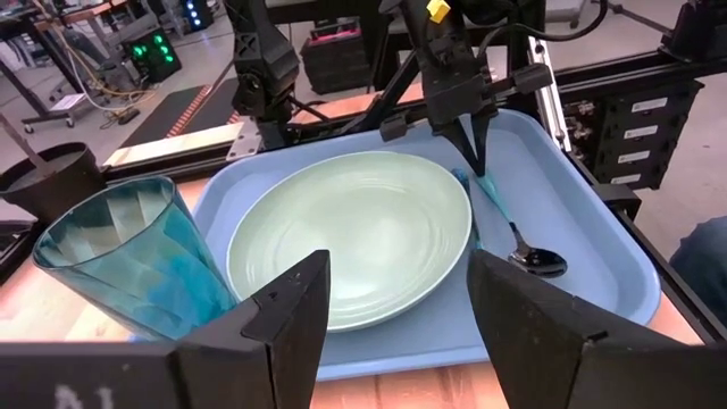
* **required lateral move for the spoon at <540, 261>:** right
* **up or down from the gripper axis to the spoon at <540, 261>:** down
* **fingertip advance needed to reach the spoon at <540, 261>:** 7.4 inches
